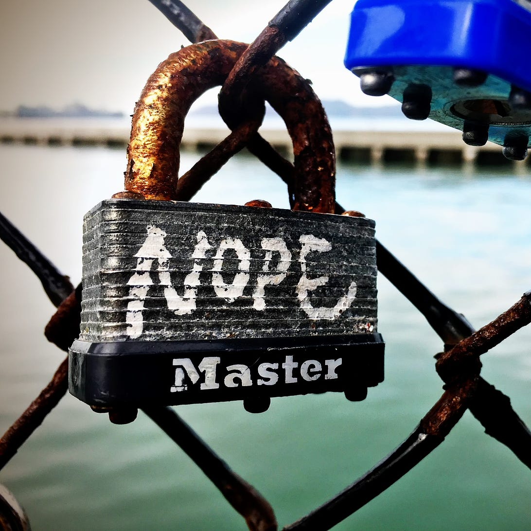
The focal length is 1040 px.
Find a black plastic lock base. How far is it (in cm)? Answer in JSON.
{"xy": [223, 369], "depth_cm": 15.3}
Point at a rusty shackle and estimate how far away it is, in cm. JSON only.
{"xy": [207, 76], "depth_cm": 16.5}
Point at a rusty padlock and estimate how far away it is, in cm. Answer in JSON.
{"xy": [222, 270], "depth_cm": 15.3}
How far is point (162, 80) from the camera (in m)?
0.160
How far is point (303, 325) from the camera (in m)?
0.161
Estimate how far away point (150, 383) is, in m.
0.148
